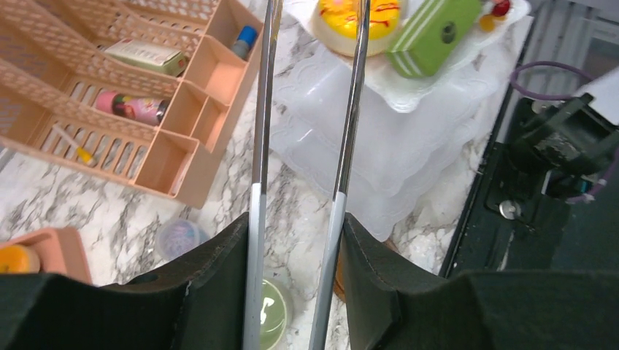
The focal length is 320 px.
How far is the white embossed plastic plate near (403, 91) beyond where the jaws currently end, along the gripper axis? Reply in plain English. Roughly 11.8 centimetres ahead of the tips.
Quick one: lateral offset from the jaws to the white embossed plastic plate near (403, 91)? Reply in plain English. 7.5 centimetres right or so.
